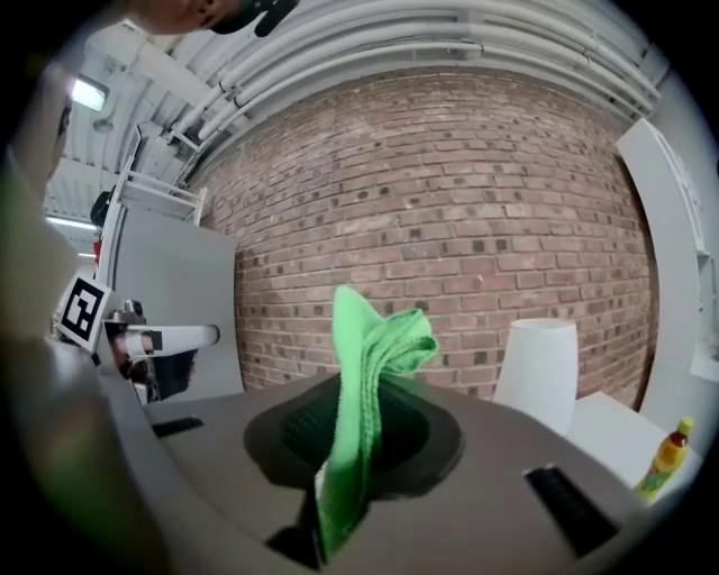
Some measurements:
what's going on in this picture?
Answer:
a gripper is holding a crumpled green cloth in front of a brick wall, with a white lamp-like object and a yellow bottle with a red cap off to the right.
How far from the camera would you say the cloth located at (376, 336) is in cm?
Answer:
around 11.1 cm
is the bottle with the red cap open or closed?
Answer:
closed, cap on
